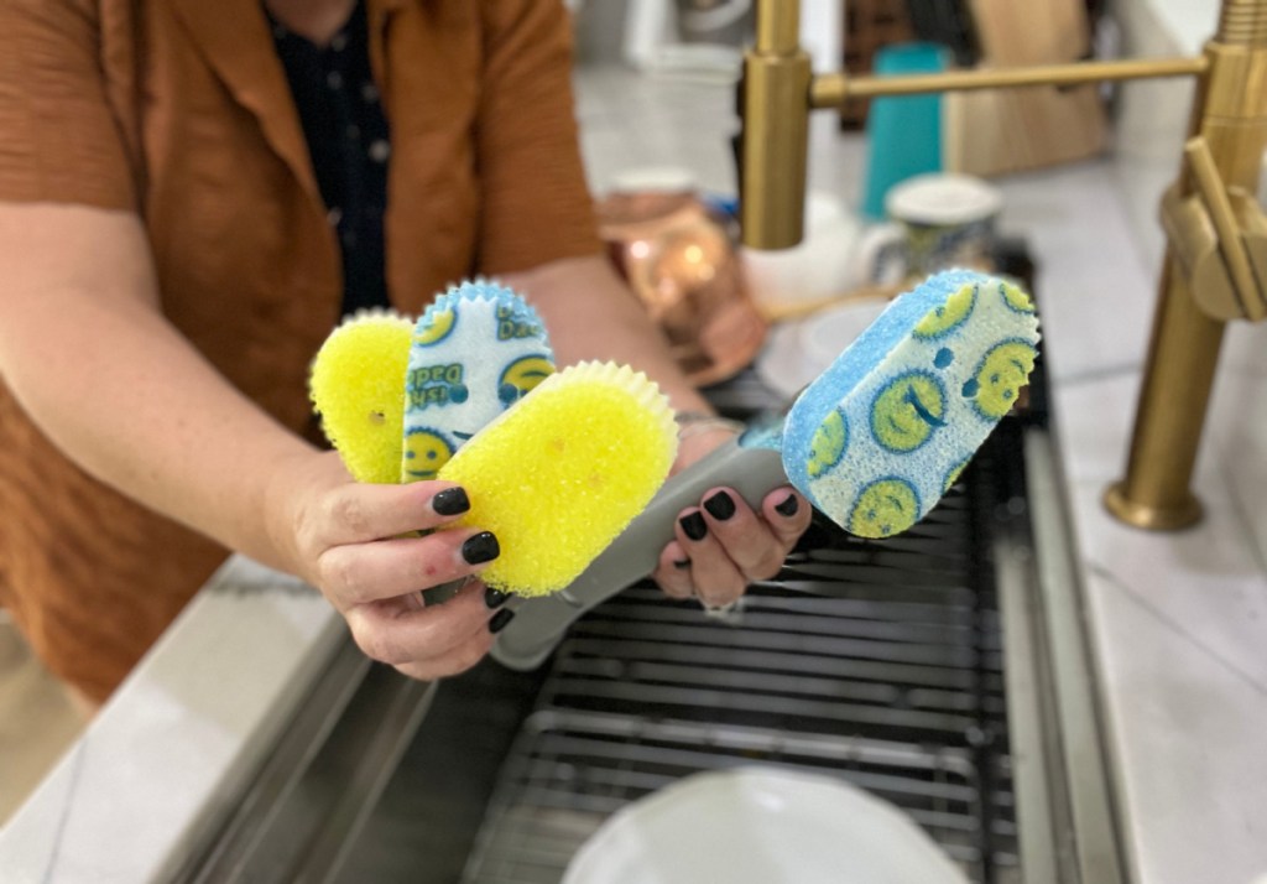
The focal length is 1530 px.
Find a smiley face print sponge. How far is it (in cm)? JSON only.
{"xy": [911, 403], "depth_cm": 47.6}
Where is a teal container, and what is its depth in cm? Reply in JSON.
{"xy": [902, 124], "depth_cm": 110.5}
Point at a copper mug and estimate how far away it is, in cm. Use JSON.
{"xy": [686, 277], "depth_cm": 96.5}
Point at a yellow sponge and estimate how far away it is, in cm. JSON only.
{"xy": [564, 472], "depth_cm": 49.1}
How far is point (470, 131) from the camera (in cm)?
81.6
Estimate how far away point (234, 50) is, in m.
0.729
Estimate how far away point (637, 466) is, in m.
0.488
